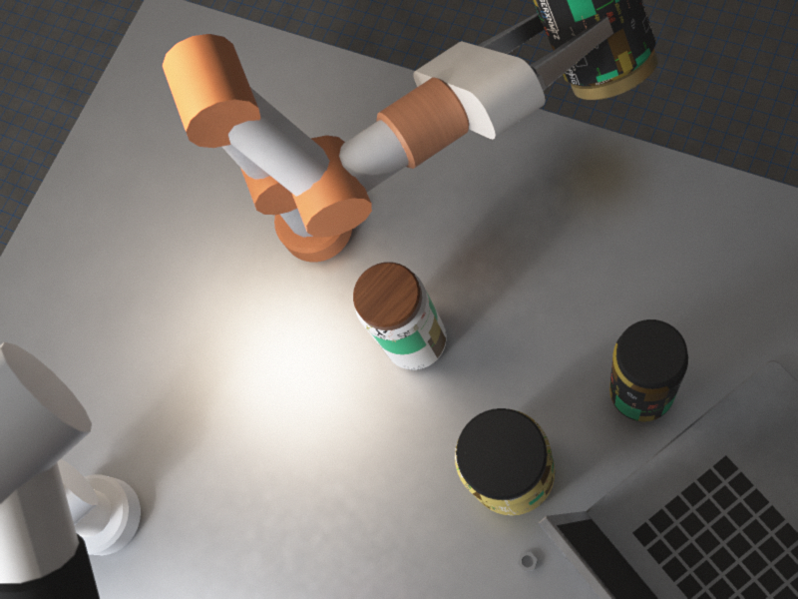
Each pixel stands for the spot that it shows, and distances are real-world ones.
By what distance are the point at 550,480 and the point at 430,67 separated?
1.260ft

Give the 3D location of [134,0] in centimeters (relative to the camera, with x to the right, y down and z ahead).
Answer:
(-60.9, -68.7, 219.6)

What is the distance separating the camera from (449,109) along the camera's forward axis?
0.807 m

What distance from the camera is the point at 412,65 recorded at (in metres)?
2.008

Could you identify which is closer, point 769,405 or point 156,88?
point 769,405

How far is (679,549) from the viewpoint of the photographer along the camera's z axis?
852mm

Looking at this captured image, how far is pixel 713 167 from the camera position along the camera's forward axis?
96.6cm

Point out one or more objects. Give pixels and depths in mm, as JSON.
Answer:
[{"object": "jar", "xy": [647, 369], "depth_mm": 767}]

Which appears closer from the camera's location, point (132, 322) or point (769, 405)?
point (769, 405)

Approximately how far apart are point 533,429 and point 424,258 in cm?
26.2

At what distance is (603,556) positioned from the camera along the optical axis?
75.9 cm

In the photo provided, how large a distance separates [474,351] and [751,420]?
0.874ft

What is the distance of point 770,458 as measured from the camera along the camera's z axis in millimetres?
861

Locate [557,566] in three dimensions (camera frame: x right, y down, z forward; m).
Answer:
(0.145, 0.245, 0.878)

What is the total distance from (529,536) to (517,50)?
1314mm

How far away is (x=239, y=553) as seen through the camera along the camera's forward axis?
936mm

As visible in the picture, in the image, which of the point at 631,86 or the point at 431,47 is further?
the point at 431,47

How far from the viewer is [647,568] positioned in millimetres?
852
